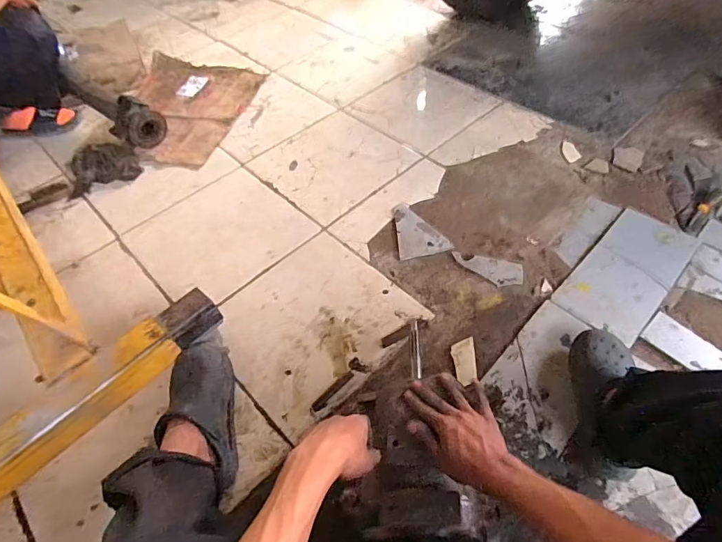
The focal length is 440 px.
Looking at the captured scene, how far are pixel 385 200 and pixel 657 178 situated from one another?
0.766 metres

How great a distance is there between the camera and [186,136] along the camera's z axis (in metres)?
1.490

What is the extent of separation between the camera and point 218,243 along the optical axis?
117.8 centimetres

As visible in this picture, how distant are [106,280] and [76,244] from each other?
0.191m

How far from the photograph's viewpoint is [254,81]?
1.684 m

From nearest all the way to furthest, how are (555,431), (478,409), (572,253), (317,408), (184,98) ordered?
(478,409) < (555,431) < (317,408) < (572,253) < (184,98)

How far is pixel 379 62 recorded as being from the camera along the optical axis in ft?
5.502

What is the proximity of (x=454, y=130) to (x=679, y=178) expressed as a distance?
2.176 ft

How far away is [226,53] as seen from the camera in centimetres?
183.0

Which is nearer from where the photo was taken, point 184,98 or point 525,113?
point 525,113

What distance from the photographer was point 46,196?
1357 mm

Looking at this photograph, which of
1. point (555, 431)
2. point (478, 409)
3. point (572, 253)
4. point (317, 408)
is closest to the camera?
point (478, 409)

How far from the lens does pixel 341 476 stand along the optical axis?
437 mm

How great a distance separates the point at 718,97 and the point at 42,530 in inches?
81.34

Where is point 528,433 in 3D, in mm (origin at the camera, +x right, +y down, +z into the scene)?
(308, 299, 776)

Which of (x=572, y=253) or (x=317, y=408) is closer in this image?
(x=317, y=408)

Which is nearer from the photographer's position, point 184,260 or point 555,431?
point 555,431

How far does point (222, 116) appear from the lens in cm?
155.9

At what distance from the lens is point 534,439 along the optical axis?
2.515ft

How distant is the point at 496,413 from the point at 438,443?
31.9 centimetres

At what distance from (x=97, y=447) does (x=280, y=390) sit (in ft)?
1.140

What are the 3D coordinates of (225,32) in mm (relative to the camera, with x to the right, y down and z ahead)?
(-584, -1045, 1971)

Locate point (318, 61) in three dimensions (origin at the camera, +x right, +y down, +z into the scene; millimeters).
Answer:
(-158, -805, 1697)
